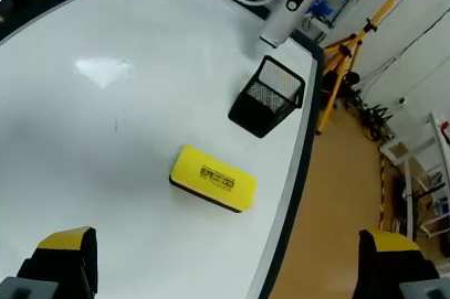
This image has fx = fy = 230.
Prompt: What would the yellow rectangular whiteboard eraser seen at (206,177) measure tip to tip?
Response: 10.7 cm.

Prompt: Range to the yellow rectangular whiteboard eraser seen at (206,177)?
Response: 28.1 cm.

